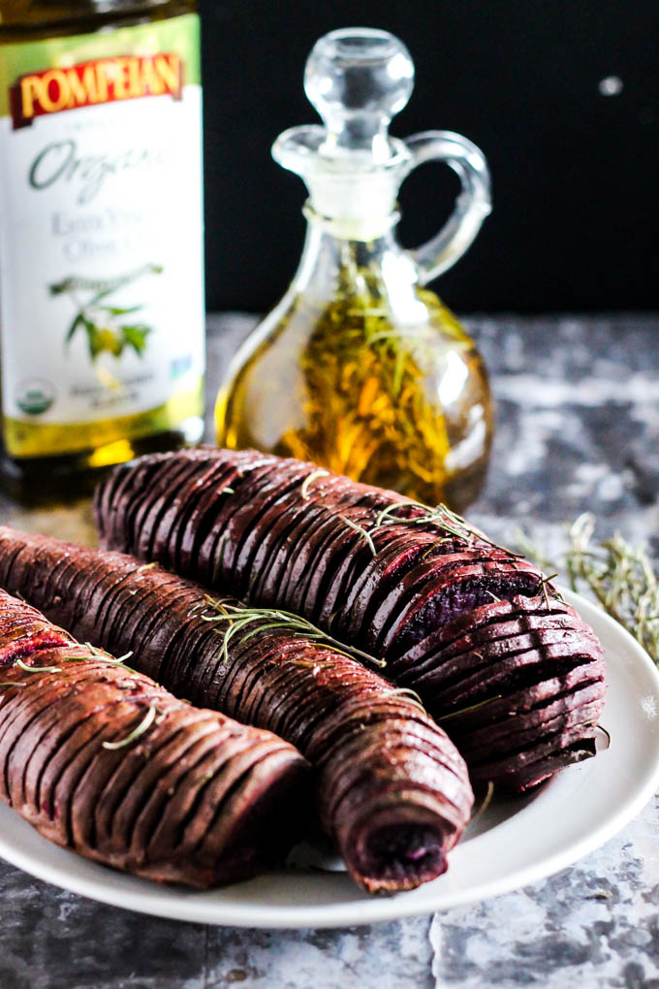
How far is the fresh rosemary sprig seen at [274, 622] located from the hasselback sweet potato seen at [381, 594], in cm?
3.3 cm
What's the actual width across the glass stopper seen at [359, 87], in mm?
39 mm
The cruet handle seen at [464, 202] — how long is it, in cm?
5.0 cm
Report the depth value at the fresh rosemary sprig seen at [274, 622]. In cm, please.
61.0 cm
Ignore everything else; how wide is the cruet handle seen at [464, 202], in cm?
3.2 cm
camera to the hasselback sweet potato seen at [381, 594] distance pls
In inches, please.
23.8 in
